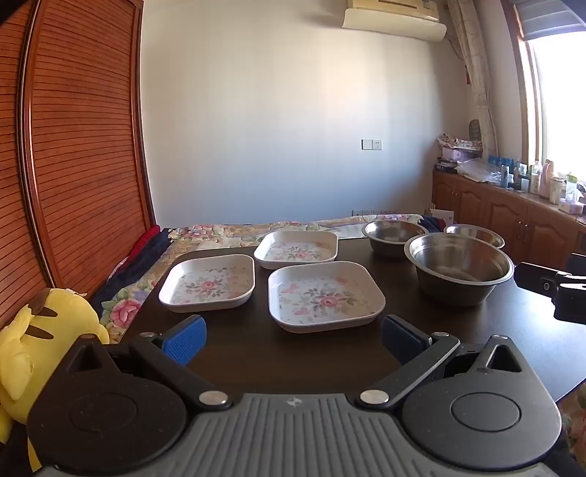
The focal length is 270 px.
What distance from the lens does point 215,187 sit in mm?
2086

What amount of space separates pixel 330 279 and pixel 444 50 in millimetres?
2522

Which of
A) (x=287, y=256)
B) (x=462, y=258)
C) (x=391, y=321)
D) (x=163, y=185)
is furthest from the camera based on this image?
(x=163, y=185)

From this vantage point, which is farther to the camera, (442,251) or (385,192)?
(385,192)

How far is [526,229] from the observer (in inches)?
41.89

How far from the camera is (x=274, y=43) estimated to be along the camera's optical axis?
5.403 ft

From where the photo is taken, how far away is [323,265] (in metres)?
0.426

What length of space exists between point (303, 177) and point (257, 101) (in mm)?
705

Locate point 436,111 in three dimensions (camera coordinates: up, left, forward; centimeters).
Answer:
(121.2, -119.1, 186.0)

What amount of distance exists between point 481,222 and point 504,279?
158.3cm

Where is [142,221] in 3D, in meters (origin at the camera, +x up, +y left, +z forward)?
(0.161, 0.734, 1.159)

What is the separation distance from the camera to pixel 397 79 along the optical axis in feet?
5.802

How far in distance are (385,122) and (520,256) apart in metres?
1.423

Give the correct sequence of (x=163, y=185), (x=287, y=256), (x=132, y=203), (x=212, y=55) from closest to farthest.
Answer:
(x=287, y=256)
(x=132, y=203)
(x=212, y=55)
(x=163, y=185)

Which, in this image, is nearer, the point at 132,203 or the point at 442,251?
the point at 442,251

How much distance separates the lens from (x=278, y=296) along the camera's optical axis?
0.379m

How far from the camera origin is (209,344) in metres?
0.296

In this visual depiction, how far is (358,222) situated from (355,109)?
105.3 centimetres

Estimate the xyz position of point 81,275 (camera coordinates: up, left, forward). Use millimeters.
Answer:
(-70, 713, 703)

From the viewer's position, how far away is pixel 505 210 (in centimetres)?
123.4

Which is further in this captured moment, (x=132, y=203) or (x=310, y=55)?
(x=310, y=55)

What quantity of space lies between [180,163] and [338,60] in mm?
1513

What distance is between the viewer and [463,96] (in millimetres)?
1779
